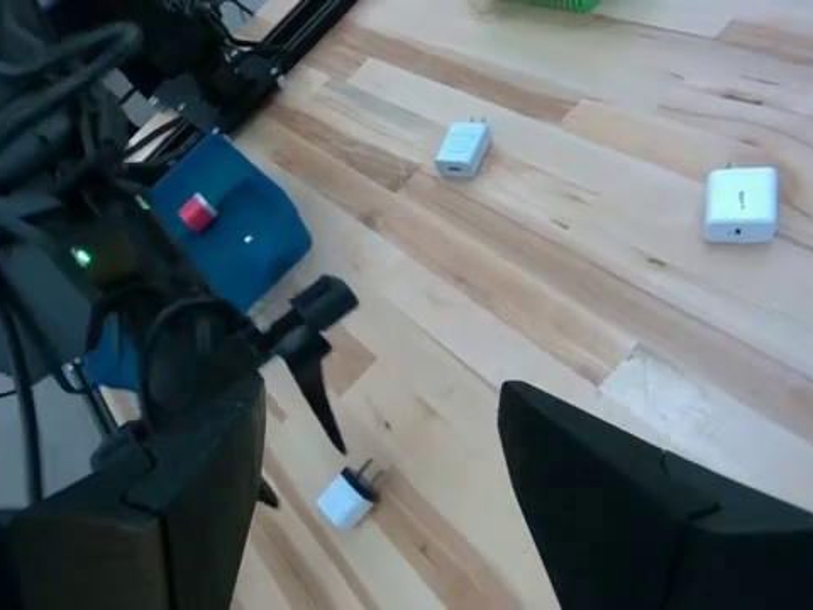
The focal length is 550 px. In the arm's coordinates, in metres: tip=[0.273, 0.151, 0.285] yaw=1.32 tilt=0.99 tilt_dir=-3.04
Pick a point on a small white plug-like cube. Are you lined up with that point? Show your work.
Small white plug-like cube: at (744, 187)
Spot straight below the gripper: (576, 562)
Offset right in the picture ≈ 0.158 m
Offset up in the picture ≈ 0.223 m
Picture right, in the arm's axes = (cos(yaw), sin(yaw)) = (cos(1.32), sin(1.32)) = (0.248, 0.969)
Picture up, in the arm's axes = (-sin(yaw), cos(yaw)) = (-0.969, 0.248)
Move = offset right * picture right + offset up * picture up = 0.158 * (0.248, 0.969) + 0.223 * (-0.969, 0.248) = (-0.177, 0.208) m
Goal = tip + move = (0.273, 0.151) + (-0.177, 0.208) = (0.096, 0.359) m
Length of the move = sqrt((-0.177)^2 + 0.208^2) = 0.273 m
Lined up (within 0.02 m)? 0.273 >= 0.02, so no
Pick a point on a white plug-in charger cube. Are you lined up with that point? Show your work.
White plug-in charger cube: at (458, 161)
Spot straight below the gripper: (576, 562)
Offset right in the picture ≈ -0.029 m
Offset up in the picture ≈ 0.332 m
Picture right, in the arm's axes = (cos(yaw), sin(yaw)) = (cos(1.32), sin(1.32)) = (0.248, 0.969)
Picture up, in the arm's axes = (-sin(yaw), cos(yaw)) = (-0.969, 0.248)
Move = offset right * picture right + offset up * picture up = -0.029 * (0.248, 0.969) + 0.332 * (-0.969, 0.248) = (-0.329, 0.054) m
Goal = tip + move = (0.273, 0.151) + (-0.329, 0.054) = (-0.056, 0.205) m
Length of the move = sqrt((-0.329)^2 + 0.054^2) = 0.333 m
Lined up (within 0.02 m)? 0.333 >= 0.02, so no
